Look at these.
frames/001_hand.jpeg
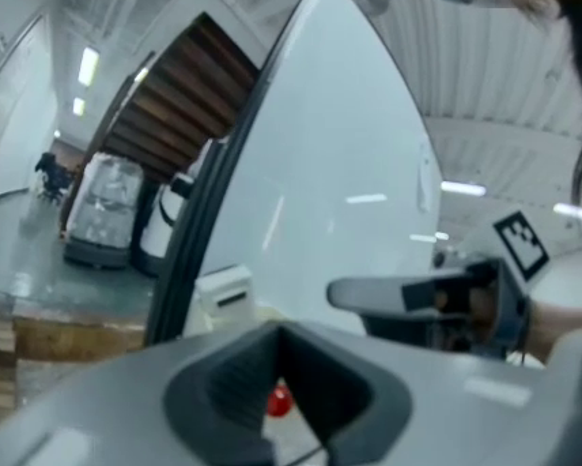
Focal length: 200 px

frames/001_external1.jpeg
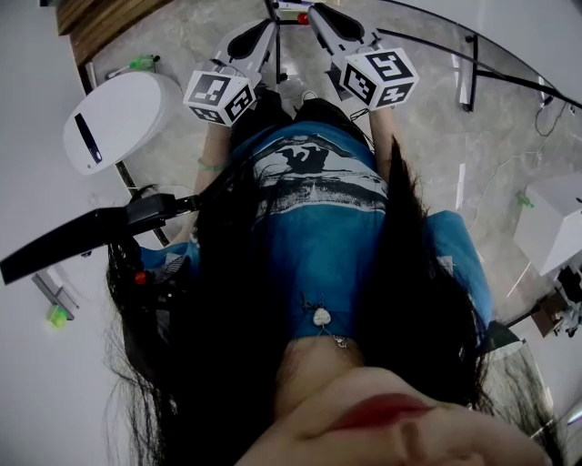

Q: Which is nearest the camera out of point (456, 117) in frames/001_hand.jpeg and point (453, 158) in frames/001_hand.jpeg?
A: point (456, 117) in frames/001_hand.jpeg
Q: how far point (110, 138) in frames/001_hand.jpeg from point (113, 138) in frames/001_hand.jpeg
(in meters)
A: 0.03
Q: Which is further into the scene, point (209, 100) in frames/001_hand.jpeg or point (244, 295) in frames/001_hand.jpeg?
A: point (209, 100) in frames/001_hand.jpeg
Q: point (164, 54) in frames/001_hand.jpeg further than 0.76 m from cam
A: yes
